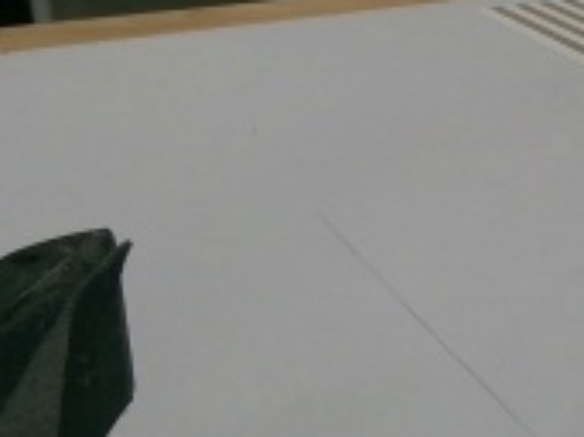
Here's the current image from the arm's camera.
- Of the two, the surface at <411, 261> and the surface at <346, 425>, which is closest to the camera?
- The surface at <346, 425>
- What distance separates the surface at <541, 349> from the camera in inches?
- ~9.0in
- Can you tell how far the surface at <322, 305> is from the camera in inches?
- ~9.8in
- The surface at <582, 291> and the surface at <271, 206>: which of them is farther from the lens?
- The surface at <271, 206>
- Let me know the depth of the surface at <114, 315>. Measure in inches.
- ~3.5in
